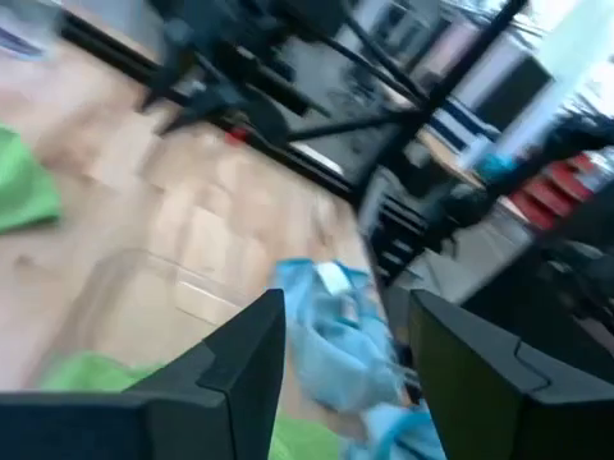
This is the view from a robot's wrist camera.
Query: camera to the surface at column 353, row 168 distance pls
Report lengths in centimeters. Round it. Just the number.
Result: 89
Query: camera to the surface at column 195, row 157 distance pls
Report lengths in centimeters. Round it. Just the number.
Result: 63
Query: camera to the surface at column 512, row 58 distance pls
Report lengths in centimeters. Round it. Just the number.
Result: 324
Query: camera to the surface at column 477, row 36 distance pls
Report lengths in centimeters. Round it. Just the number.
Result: 77
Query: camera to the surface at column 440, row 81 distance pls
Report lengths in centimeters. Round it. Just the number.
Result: 80
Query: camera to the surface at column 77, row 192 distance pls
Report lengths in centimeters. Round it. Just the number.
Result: 43
